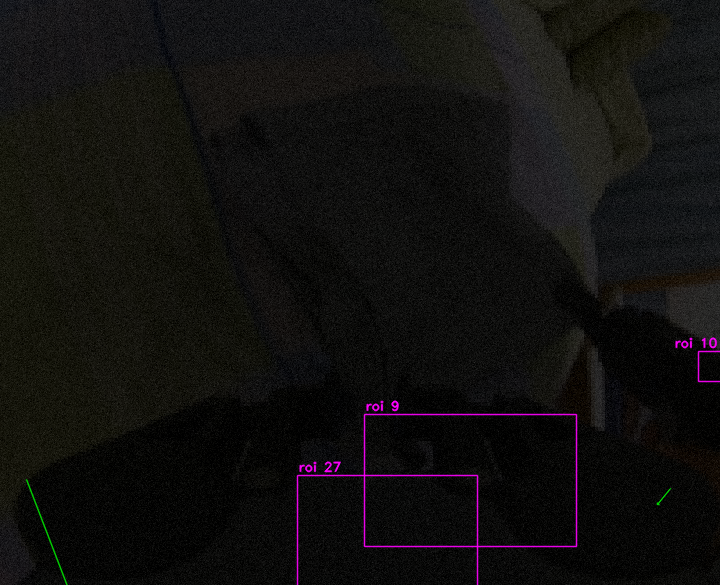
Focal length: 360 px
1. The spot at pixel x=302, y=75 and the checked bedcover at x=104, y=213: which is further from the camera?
The spot at pixel x=302, y=75.
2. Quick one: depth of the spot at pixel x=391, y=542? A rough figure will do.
About 0.04 m.
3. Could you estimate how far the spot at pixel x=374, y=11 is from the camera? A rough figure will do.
About 0.21 m.
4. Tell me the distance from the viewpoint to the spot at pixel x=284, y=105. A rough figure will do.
About 0.16 m.
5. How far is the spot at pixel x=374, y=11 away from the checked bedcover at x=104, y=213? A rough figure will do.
About 0.23 m.
